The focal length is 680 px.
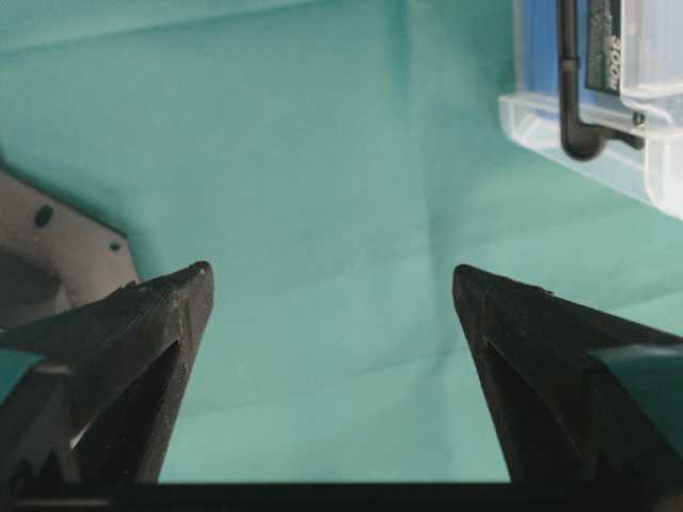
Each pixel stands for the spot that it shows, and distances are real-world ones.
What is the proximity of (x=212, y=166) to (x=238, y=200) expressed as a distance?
0.082 feet

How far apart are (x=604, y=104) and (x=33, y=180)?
0.986 ft

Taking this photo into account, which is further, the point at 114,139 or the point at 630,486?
the point at 114,139

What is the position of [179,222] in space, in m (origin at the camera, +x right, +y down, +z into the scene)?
(-0.089, -0.017, 0.401)

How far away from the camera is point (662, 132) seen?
0.906 ft

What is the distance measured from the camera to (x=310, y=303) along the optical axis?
0.440 m

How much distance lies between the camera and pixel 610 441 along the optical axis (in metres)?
0.090

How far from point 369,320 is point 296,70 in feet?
0.558

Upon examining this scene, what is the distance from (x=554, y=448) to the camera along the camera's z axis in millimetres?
125

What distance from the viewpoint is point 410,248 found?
44.3 cm

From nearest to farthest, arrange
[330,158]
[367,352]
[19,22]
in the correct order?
[19,22] → [330,158] → [367,352]

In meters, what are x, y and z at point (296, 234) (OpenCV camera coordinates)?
(-0.021, -0.010, 0.421)

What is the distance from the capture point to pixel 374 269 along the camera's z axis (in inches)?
17.41

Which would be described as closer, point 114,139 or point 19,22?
point 19,22

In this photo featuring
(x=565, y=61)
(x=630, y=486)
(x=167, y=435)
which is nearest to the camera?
(x=630, y=486)

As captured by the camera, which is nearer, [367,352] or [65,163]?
[65,163]

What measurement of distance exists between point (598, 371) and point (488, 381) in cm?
4.9

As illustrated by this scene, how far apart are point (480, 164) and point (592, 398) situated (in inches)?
13.98

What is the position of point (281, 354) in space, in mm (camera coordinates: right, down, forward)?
(-32, 68, 448)

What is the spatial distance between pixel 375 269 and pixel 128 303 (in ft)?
1.057

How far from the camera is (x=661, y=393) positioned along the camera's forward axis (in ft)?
0.297

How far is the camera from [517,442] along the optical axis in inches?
5.03

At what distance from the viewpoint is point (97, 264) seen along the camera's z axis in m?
0.382
